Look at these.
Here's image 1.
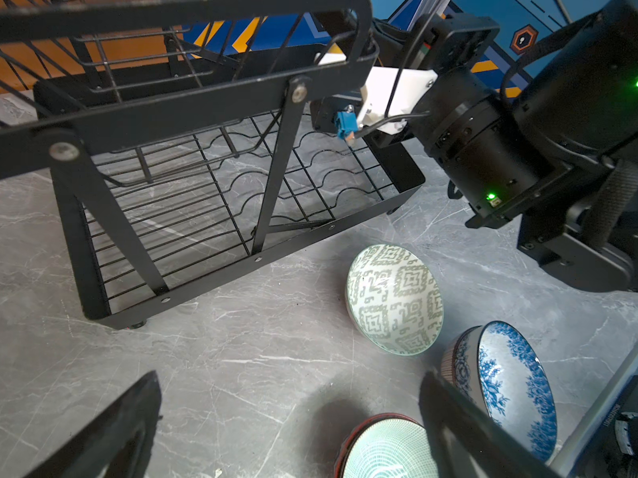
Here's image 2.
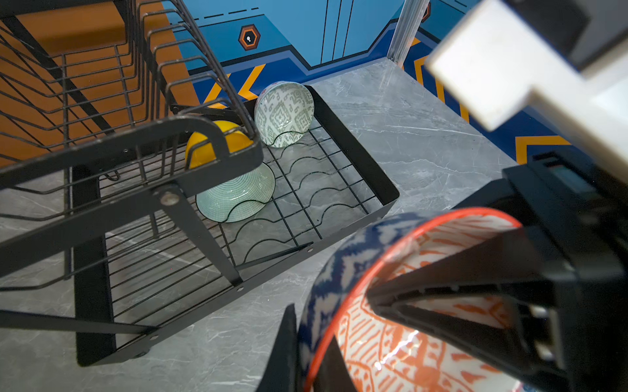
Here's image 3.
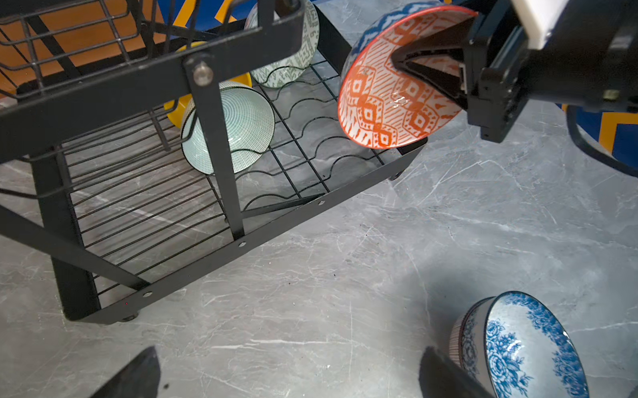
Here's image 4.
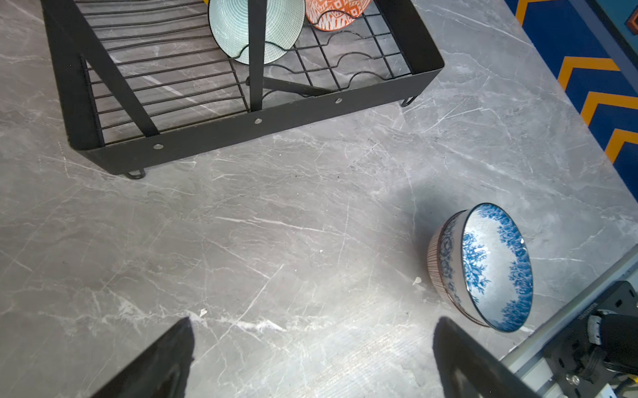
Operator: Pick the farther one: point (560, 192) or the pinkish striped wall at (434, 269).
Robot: point (560, 192)
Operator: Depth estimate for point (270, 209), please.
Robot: 29.5cm
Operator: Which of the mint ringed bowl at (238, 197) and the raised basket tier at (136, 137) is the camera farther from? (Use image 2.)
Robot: the mint ringed bowl
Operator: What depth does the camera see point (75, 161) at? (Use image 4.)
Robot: 25.9cm
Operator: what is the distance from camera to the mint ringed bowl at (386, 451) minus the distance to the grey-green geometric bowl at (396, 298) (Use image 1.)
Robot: -9.4cm
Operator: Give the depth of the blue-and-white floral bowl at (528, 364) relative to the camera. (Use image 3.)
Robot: 29.2cm
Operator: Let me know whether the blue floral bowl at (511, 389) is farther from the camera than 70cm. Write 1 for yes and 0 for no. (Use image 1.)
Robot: 0
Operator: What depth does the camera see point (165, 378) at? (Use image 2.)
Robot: 26.1cm
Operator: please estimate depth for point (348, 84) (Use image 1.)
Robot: 14.2cm
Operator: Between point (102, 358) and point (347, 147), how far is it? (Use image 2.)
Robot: 40.3cm
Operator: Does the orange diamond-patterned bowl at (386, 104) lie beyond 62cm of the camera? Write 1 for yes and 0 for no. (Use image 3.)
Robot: 0
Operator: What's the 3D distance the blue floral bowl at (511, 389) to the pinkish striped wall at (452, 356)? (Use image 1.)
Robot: 9.1cm
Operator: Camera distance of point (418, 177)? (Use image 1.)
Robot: 39.6cm
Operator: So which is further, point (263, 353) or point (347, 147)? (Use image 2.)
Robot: point (347, 147)
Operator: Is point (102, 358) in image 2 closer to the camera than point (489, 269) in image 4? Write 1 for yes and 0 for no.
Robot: 1
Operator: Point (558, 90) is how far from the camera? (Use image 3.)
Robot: 18.0cm
